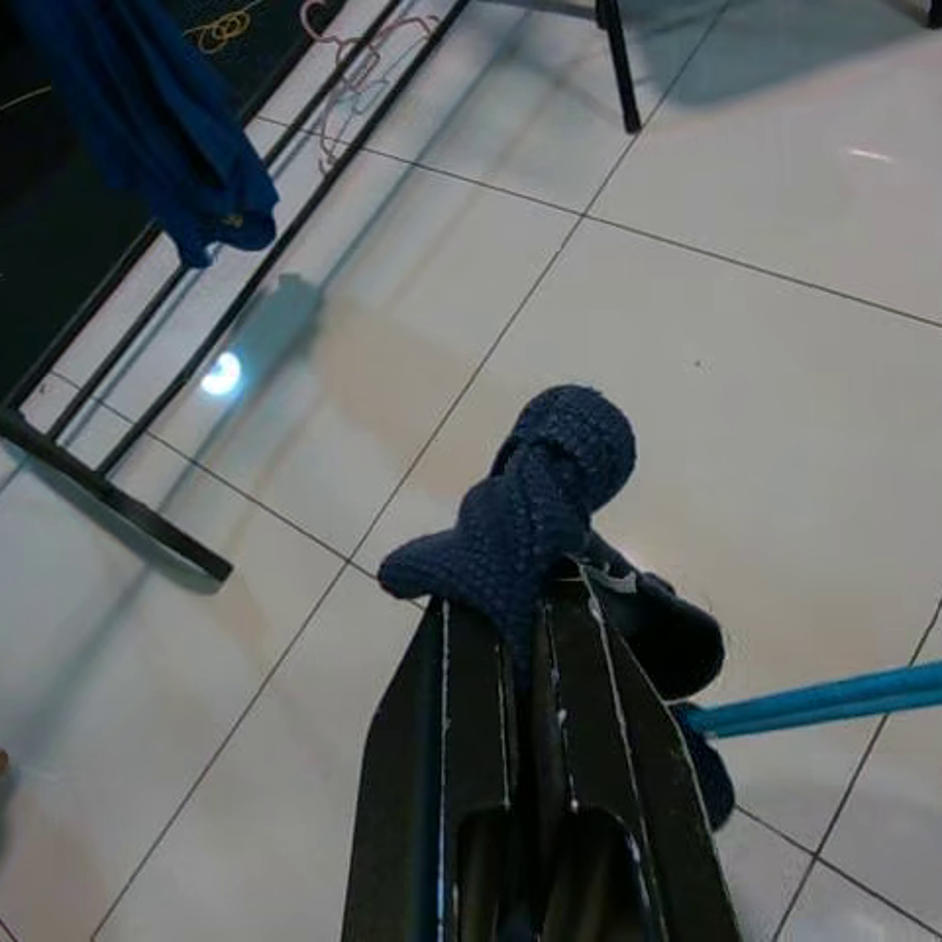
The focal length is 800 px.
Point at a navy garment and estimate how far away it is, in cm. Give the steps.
Location: (150, 108)
Edge pixels: (91, 150), (220, 76)
Size in pixels = √((220 - 91)² + (150 - 76)²) = 149 px
Physical size ≈ 16.6 cm
Distance = focal length · physical size / size in pixels = 800 · 16.6 / 149 = 89.1 cm
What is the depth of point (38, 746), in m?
1.009
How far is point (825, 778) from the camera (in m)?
0.749
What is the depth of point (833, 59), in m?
1.089
